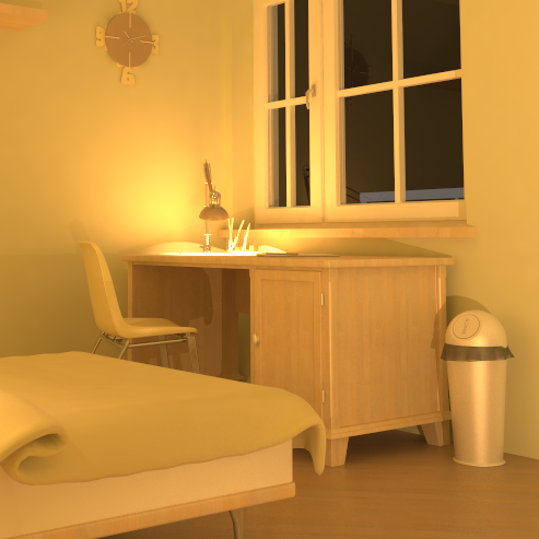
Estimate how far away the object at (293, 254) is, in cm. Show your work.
Edge pixels: (257, 254), (338, 255)
Real size: about 33.6 cm
Size in the image = sqrt((338 - 257)^2 + (255 - 254)^2) = 81 px
Focal length: about 970 px
Distance = focal length * real size / size in the image = 970 * 33.6 / 81 = 402.4 cm
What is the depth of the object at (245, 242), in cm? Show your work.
Edge pixels: (228, 245), (270, 246)
Real size: about 20.4 cm
Size in the image = sqrt((270 - 228)^2 + (246 - 245)^2) = 42 px
Distance = focal length * real size / size in the image = 970 * 20.4 / 42 = 471.1 cm
